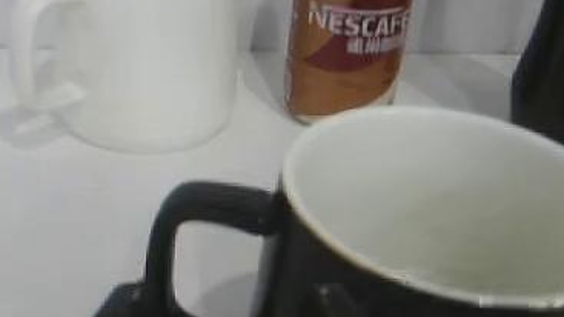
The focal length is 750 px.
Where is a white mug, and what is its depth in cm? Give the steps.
Location: (139, 36)
Endpoints: (9, 36), (237, 36)
Size in pixels = 237 - 9 = 228 px
True size ~ 10.6 cm
Distance from the camera = focal length * true size / size in pixels = 750 * 10.6 / 228 = 34.9 cm
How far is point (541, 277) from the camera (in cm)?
19.0
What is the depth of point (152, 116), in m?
0.343
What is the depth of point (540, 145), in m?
0.193
